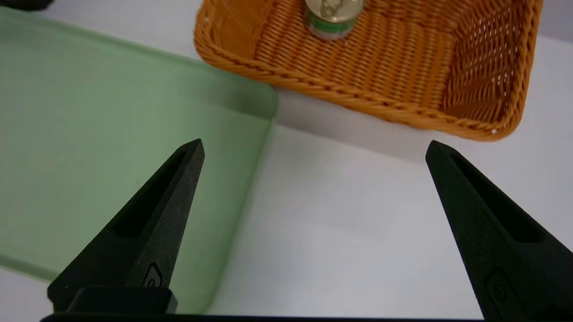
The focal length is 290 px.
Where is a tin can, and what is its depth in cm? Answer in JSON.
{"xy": [331, 14], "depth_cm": 30.9}
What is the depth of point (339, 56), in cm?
34.7
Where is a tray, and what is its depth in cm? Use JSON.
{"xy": [428, 66], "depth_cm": 34.6}
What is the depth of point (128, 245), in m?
0.069
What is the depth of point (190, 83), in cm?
34.3
